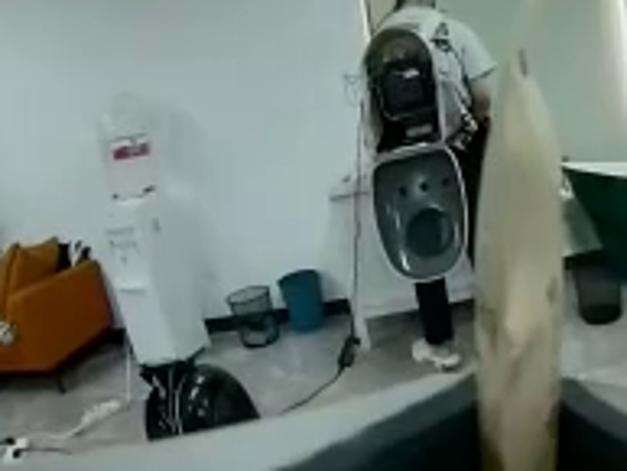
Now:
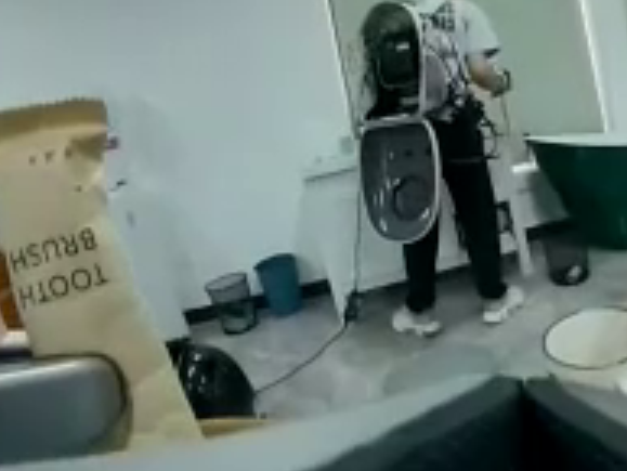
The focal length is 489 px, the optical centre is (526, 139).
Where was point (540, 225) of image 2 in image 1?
[574, 255]
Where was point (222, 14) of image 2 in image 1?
[258, 25]
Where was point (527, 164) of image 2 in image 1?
[564, 191]
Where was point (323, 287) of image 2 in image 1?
[344, 307]
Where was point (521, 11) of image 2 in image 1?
[564, 32]
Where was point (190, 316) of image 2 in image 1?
[210, 325]
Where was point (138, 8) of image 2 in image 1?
[174, 15]
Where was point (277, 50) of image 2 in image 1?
[312, 63]
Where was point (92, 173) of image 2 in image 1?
moved
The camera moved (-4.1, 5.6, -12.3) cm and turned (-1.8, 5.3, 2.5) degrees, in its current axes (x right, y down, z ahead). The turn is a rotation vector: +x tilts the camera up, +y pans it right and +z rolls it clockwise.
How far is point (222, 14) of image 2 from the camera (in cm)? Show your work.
In image 1: (258, 25)
Lens distortion: too large to triangulate
Estimated depth ≈ 241.1 cm
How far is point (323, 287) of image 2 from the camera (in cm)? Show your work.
In image 1: (344, 307)
Lens distortion: too large to triangulate
Estimated depth ≈ 264.1 cm
